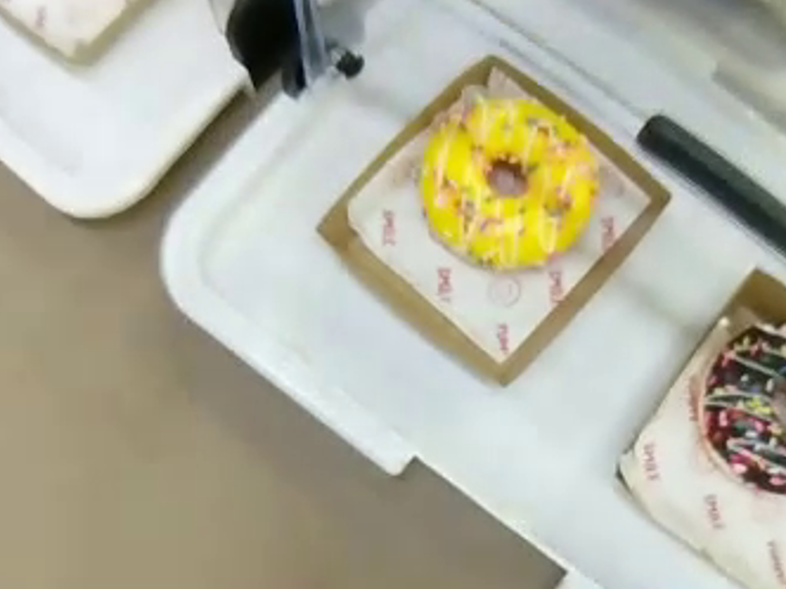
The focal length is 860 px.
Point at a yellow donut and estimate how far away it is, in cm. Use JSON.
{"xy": [507, 173], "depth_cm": 45.8}
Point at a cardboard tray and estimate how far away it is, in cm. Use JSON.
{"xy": [391, 287], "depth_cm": 44.7}
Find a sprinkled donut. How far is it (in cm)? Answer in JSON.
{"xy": [780, 400], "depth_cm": 44.0}
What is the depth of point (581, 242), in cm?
46.3
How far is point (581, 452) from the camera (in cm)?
45.1
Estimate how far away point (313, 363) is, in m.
0.44
